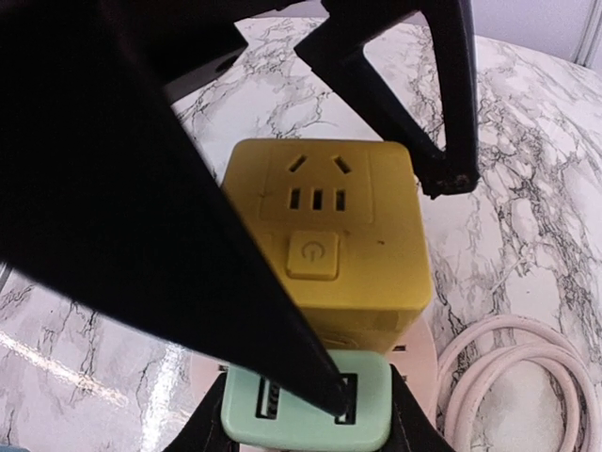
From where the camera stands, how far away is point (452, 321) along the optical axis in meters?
0.151

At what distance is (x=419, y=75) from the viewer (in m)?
0.306

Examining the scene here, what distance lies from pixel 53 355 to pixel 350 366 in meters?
0.182

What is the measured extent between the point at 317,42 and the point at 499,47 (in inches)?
18.17

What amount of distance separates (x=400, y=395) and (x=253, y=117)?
249 millimetres

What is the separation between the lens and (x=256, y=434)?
0.202ft

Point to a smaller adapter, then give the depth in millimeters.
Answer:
(306,414), 64 millimeters

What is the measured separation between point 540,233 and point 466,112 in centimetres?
15.8

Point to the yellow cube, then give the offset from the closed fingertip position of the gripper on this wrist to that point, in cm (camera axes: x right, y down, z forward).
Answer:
(324, 240), offset (0.7, -4.8, -1.4)

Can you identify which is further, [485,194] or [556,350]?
[485,194]

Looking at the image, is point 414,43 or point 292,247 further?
point 414,43

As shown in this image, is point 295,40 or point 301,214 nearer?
point 301,214

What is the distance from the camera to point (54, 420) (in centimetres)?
12.4

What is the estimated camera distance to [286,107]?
0.902ft

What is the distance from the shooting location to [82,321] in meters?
0.162

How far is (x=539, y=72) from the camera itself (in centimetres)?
32.9

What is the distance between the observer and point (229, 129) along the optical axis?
0.261 m

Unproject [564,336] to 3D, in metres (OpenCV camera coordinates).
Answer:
(0.157, 0.065, 0.134)

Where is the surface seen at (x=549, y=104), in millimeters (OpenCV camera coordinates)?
(297, -137, 277)
